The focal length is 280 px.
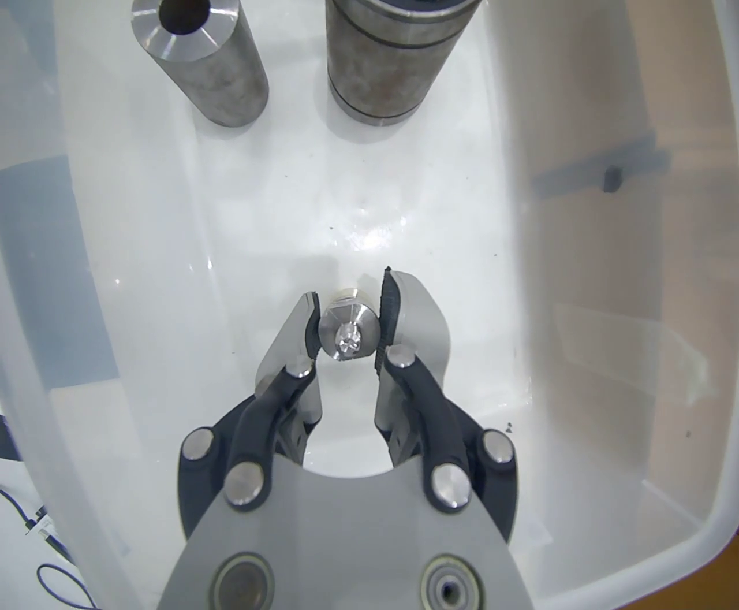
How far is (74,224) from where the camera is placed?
139mm

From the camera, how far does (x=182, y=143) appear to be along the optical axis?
0.450 feet

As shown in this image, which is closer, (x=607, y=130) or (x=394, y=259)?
(x=607, y=130)

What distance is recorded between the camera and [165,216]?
14.2 cm

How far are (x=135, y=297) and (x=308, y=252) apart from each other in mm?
96

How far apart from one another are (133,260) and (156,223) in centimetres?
2.3

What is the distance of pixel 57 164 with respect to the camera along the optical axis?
133 mm

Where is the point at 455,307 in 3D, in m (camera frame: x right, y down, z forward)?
(0.057, 0.009, 0.157)

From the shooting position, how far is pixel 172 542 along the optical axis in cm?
17.2

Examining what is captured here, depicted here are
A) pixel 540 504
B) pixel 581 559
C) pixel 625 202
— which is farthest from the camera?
pixel 540 504

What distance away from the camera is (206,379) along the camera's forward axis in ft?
0.510

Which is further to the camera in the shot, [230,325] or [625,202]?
[230,325]

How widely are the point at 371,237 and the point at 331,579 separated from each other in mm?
132

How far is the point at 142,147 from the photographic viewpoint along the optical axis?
13.6cm

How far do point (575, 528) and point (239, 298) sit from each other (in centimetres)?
24.5

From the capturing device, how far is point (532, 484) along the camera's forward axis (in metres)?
0.176

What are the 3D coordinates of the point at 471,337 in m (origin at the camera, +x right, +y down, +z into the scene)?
(0.067, 0.026, 0.160)

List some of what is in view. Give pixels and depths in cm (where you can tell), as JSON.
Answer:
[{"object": "small silver metal fitting", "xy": [347, 336]}, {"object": "darker grooved cylinder", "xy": [393, 59], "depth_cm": 8.9}, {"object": "bore", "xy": [198, 59], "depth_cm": 8.9}]
